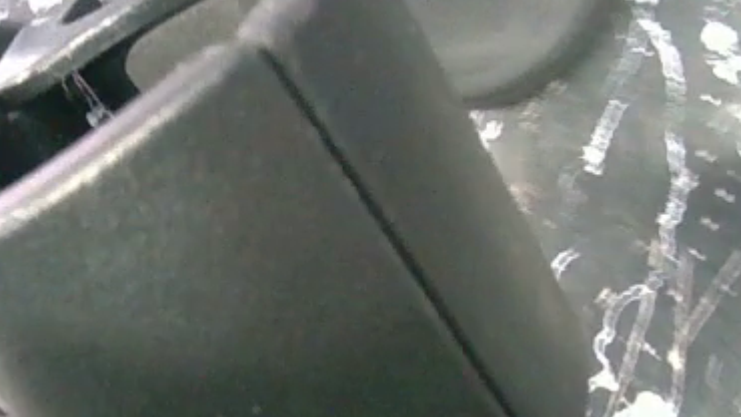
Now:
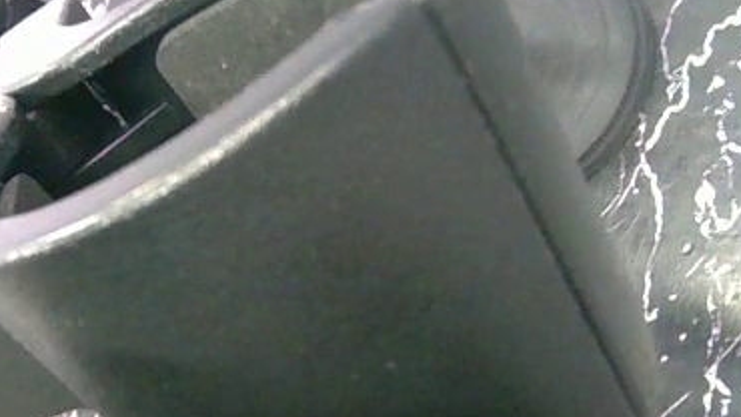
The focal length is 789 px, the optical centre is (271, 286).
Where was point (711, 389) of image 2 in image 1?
out of view
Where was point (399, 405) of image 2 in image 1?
moved
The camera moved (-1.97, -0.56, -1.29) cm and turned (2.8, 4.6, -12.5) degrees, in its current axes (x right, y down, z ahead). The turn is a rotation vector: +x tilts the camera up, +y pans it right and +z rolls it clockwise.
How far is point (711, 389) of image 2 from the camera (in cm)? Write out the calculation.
In image 1: out of view, so can't triangulate
Depth ≈ 28.2 cm
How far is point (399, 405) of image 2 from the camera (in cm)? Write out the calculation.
In image 1: it moved, so can't triangulate
Depth ≈ 6.2 cm
